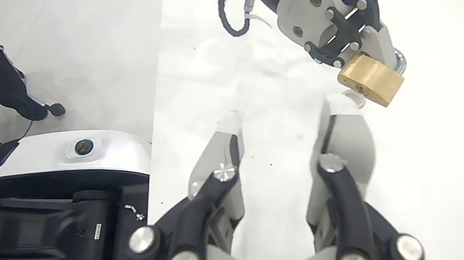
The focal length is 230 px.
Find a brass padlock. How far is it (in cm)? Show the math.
Position in the image: (364, 74)
Opposite edges: (346, 65), (396, 92)
Span in pixels = √((396 - 346)² + (92 - 65)²) = 57 px
Real span ≈ 4.6 cm
Depth = focal length × real span / span in pixels = 230 × 4.6 / 57 = 18.6 cm
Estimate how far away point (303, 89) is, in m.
0.355
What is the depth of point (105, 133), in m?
0.724
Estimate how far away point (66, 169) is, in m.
0.645
